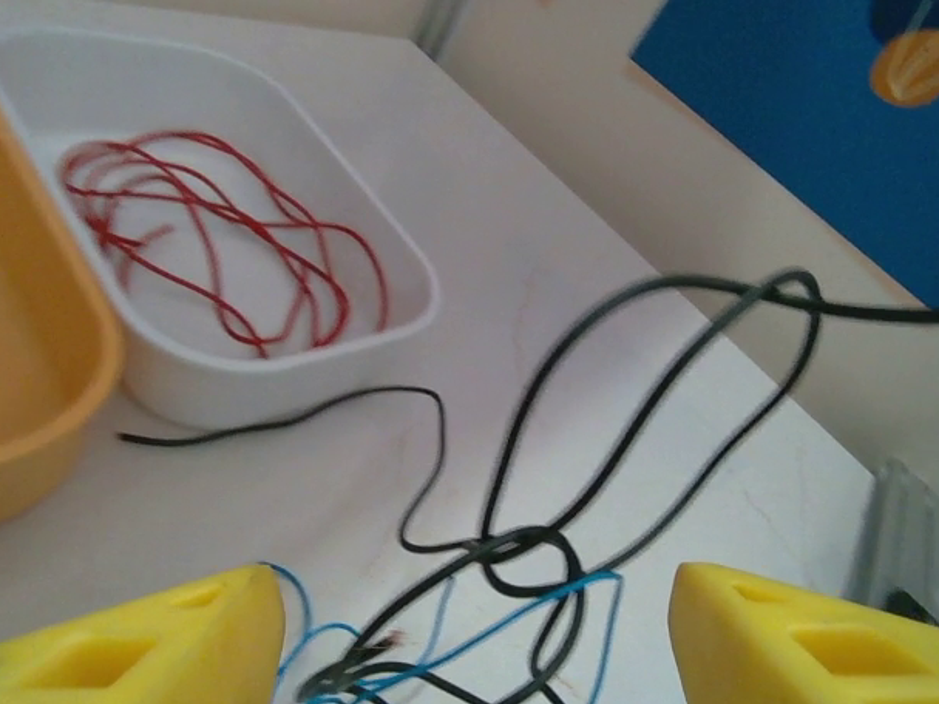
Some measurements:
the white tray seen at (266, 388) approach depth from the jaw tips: 16 centimeters
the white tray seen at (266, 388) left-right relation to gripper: left
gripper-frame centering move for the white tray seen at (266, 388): 9 centimeters to the left; 5 centimeters down
